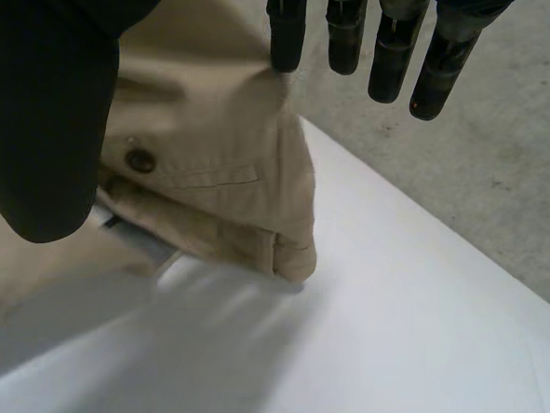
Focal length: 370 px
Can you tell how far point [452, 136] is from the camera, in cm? 62.1 cm.
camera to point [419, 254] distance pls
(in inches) 19.4 in.
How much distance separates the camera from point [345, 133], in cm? 70.4 cm.
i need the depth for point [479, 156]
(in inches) 24.0 in.
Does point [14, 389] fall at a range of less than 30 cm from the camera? Yep.
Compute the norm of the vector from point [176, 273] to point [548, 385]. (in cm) 41.7 cm.
